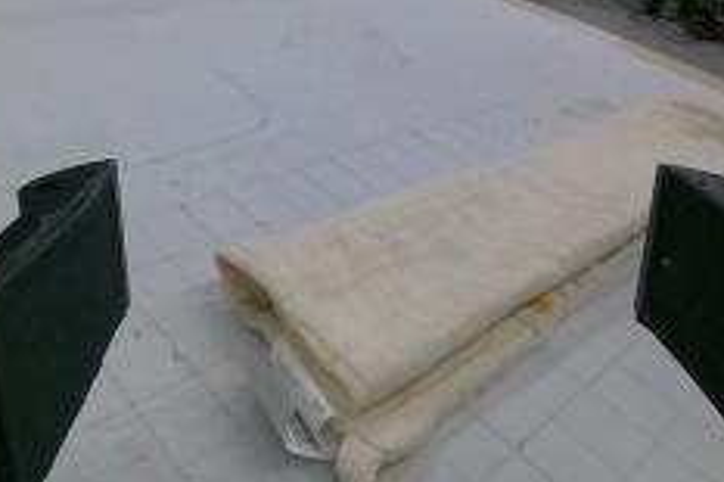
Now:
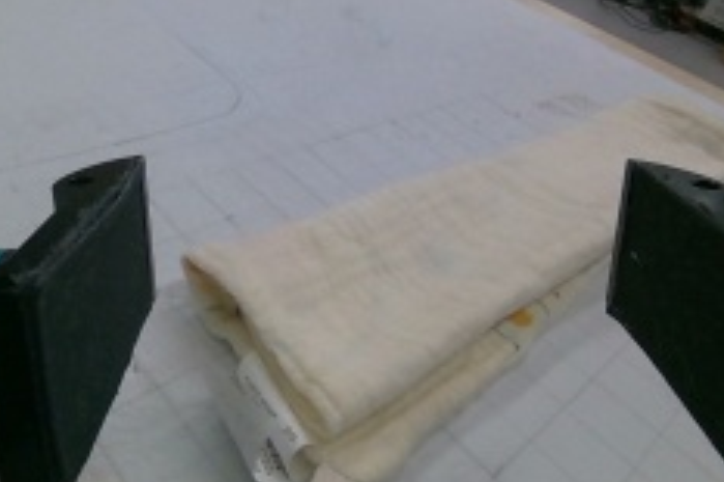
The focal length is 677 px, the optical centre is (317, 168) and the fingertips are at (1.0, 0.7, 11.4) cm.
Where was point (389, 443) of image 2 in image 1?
[413, 416]
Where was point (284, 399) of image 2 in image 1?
[312, 378]
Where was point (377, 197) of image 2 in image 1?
[398, 197]
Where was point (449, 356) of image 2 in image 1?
[469, 337]
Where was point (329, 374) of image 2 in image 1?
[352, 351]
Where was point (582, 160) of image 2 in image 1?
[600, 157]
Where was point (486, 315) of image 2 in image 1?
[504, 300]
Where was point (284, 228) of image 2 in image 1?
[308, 227]
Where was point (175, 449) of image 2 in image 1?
[213, 425]
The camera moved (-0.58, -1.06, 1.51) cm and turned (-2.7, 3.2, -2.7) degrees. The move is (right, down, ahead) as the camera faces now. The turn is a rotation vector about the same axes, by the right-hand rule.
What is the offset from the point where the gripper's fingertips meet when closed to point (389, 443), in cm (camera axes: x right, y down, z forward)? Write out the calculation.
Same point in image 1: (413, 416)
Lens distortion: small
Corrected for the turn = (413, 416) rotated by (2.7, -3.2, 2.7) degrees = (363, 382)
Disparity in y = 382 − 443 = -61 px
Pixels from centre = 382 − 168 = 214 px
Depth = (focal length × move down − pixels from centre × move ahead) ÷ disparity = (677 × (-1.06) − 214 × 1.51) ÷ (-61) = (-717.62 − 323.14) ÷ (-61) = -1040.76 ÷ (-61) = 17.1 cm
Right of the camera = (x − centre x) × depth ÷ focal length = (389 − 317) × 17.1 ÷ 677 = 1.8 cm
Down from the camera = (y − centre y) × depth ÷ focal length = (443 − 168) × 17.1 ÷ 677 = 6.9 cm
From the fingertips = (right, down, depth) − fingertips = (1.8, 6.9, 17.1) − (1.0, 0.7, 11.4) = (0.8, 6.2, 5.7) cm
Is that point where the fingertips would close? no
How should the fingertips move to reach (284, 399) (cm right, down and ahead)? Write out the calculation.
Same point in image 1: (312, 378)
Lens distortion: small
Corrected for the turn = (312, 378) rotated by (2.7, -3.2, 2.7) degrees = (265, 343)
Disparity in y = 343 − 399 = -56 px
Pixels from centre = 343 − 168 = 175 px
Depth = (focal length × move down − pixels from centre × move ahead) ÷ disparity = (677 × (-1.06) − 175 × 1.51) ÷ (-56) = (-717.62 − 264.25) ÷ (-56) = -981.87 ÷ (-56) = 17.5 cm
Right of the camera = (x − centre x) × depth ÷ focal length = (284 − 317) × 17.5 ÷ 677 = -0.9 cm
Down from the camera = (y − centre y) × depth ÷ focal length = (399 − 168) × 17.5 ÷ 677 = 6.0 cm
From the fingertips = (right, down, depth) − fingertips = (-0.9, 6.0, 17.5) − (1.0, 0.7, 11.4) = (-1.9, 5.3, 6.1) cm
Is that point where the fingertips would close? no
